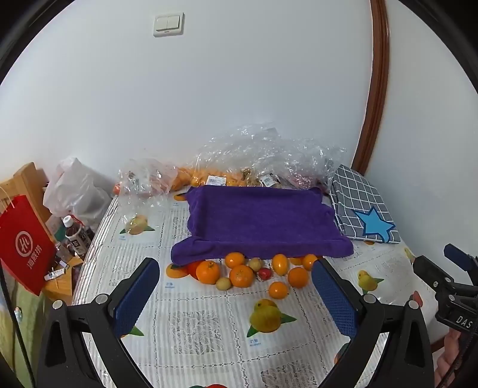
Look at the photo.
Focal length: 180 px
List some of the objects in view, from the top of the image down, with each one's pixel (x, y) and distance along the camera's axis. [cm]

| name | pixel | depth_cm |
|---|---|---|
| clear plastic bag | [255, 155] | 57.6 |
| clear plastic bag | [144, 184] | 44.2 |
| gray checkered cloth | [349, 191] | 53.1 |
| purple towel | [263, 223] | 44.1 |
| orange tangerine | [232, 260] | 32.2 |
| orange tangerine | [308, 261] | 33.3 |
| orange tangerine | [280, 263] | 32.3 |
| red fruit | [191, 267] | 32.3 |
| orange tangerine | [207, 272] | 29.0 |
| red fruit | [264, 274] | 31.1 |
| orange tangerine | [241, 275] | 29.2 |
| orange tangerine | [298, 277] | 29.7 |
| orange tangerine | [277, 290] | 27.9 |

